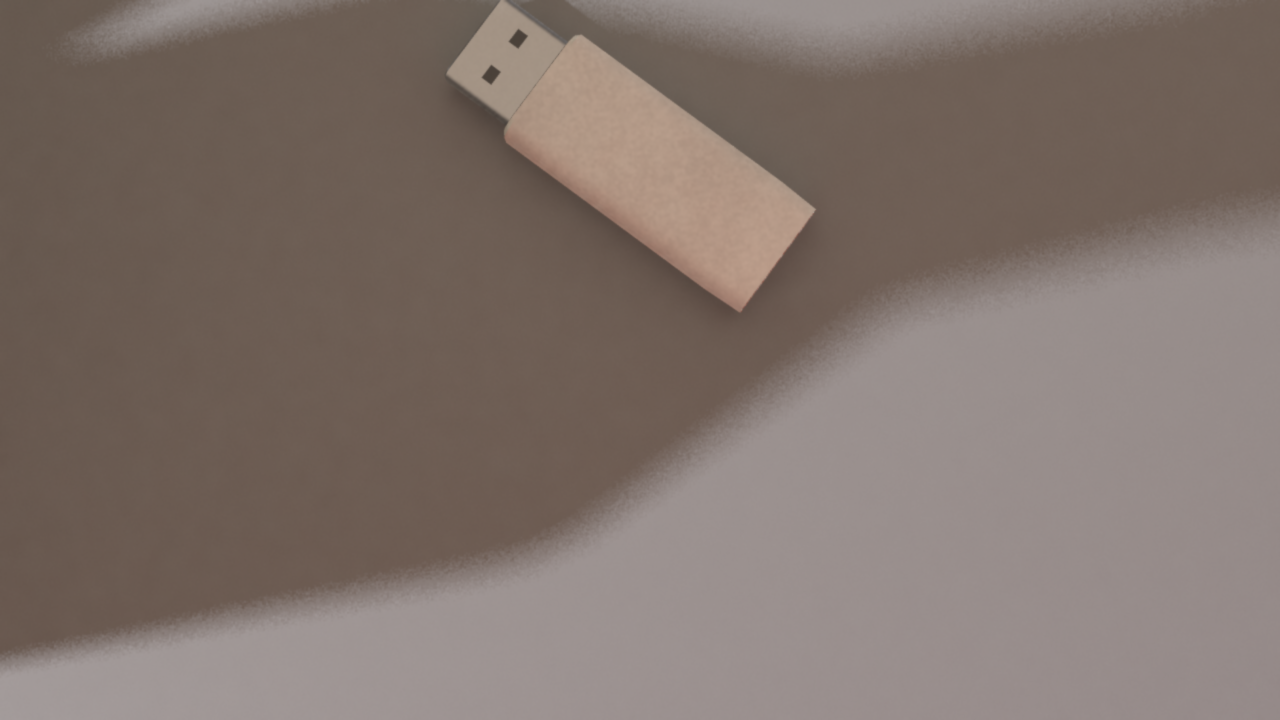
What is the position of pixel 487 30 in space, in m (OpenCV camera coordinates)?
(-0.021, -0.046, 0.345)

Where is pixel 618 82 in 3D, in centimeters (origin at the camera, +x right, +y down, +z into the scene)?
(-0.3, -3.8, 34.4)

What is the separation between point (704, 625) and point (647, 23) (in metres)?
0.086

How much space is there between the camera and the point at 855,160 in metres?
0.353

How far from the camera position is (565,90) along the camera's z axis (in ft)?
1.127

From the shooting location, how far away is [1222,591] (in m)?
0.349

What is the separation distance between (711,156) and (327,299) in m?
0.058

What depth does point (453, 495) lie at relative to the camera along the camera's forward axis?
35.0cm

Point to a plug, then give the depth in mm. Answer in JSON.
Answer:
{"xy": [631, 152], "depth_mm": 343}

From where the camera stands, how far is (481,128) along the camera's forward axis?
35.3 centimetres

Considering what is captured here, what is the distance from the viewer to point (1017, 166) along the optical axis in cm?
35.3

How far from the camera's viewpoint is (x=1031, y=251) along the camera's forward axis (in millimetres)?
352

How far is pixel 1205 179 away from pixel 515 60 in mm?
99

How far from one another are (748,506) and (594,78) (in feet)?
0.209

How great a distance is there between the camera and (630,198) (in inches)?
13.49
